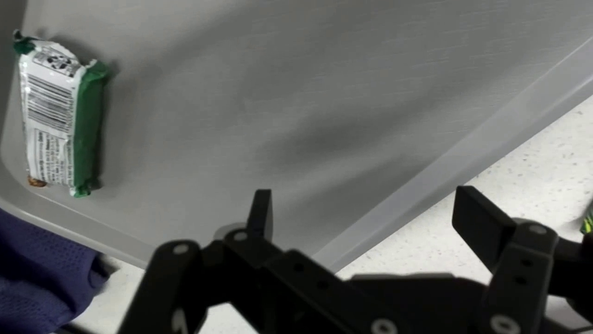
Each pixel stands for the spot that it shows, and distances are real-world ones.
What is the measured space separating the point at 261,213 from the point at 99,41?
0.517ft

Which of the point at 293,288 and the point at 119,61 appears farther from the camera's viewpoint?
the point at 119,61

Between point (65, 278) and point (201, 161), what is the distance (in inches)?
8.21

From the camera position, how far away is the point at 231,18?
7.54 inches

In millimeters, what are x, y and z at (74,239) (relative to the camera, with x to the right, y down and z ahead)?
(-198, 67, 298)

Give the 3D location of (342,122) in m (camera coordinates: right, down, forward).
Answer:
(0.029, -0.028, 0.228)

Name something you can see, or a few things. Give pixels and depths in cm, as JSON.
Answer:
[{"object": "green-and-white wrapped bar", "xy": [60, 115], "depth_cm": 20.8}]

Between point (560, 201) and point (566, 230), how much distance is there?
0.04 m

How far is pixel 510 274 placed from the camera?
84 mm

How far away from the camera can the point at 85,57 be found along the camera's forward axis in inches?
8.31

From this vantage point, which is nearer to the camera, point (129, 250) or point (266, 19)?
point (266, 19)

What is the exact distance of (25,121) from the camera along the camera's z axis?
0.21 m

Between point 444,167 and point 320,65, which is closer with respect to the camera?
point 320,65

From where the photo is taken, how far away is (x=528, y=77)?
0.20 metres

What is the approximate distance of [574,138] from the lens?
22.9cm

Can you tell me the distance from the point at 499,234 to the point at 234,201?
20.2cm

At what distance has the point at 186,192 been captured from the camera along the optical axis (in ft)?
0.91

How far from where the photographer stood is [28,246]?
12.27 inches
